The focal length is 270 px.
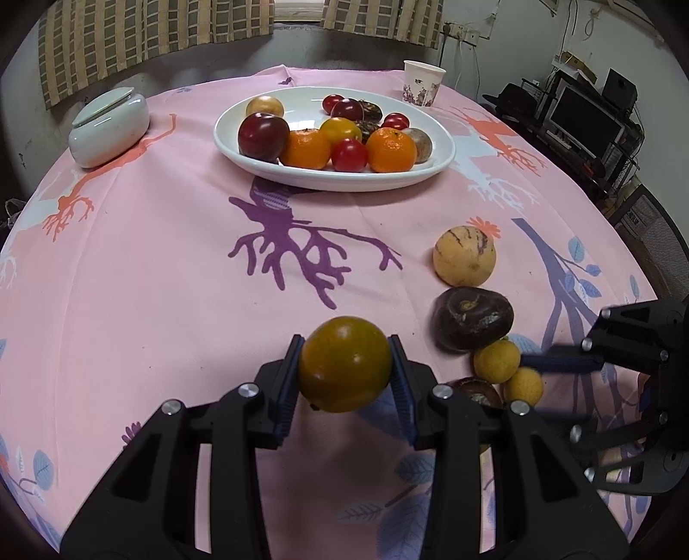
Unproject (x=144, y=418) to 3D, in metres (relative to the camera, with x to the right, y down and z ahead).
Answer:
(-0.107, 0.078, 0.096)

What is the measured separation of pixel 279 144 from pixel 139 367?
0.577ft

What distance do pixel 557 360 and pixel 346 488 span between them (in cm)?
13.4

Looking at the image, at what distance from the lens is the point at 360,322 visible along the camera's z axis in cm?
10.3

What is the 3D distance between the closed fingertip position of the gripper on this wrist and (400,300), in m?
0.046

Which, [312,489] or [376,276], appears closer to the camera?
[312,489]

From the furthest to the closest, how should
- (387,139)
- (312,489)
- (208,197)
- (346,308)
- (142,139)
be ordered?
(142,139) → (387,139) → (208,197) → (346,308) → (312,489)

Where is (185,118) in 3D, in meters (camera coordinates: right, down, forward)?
(-0.224, -0.218, 0.275)

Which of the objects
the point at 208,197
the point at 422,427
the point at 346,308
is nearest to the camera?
the point at 422,427

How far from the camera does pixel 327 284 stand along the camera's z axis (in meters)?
0.154

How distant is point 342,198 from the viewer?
205 millimetres

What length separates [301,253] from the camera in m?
0.157

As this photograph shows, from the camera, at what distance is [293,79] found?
391mm

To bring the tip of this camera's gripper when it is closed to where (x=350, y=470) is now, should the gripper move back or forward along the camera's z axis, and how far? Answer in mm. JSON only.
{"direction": "back", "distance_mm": 30}

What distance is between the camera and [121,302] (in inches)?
5.08

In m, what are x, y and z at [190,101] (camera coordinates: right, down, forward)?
(-0.260, -0.292, 0.321)

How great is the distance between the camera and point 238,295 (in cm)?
14.7

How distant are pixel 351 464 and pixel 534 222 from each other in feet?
0.922

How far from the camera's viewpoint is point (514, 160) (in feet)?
0.999

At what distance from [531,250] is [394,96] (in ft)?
1.182

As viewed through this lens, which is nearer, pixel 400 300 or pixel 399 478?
pixel 399 478

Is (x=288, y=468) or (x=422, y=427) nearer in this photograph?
(x=422, y=427)

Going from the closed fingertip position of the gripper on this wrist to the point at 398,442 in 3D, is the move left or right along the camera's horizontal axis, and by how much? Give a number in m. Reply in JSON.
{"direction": "right", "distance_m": 0.027}

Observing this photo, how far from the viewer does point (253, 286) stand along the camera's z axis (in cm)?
15.2

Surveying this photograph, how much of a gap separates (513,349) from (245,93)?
18.99 inches

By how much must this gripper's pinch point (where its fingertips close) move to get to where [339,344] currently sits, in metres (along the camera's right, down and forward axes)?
(-0.001, -0.009, -0.038)

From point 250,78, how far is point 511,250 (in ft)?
1.823
